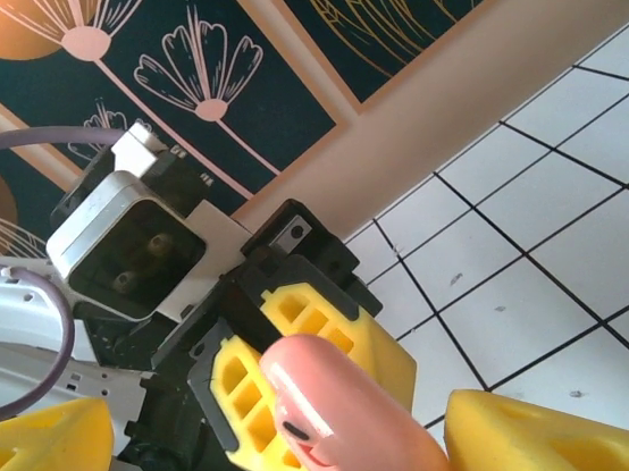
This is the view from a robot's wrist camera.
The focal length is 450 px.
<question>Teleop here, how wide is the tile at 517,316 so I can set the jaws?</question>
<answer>about 0.095 metres</answer>
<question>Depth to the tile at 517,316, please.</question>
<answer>about 0.392 metres</answer>
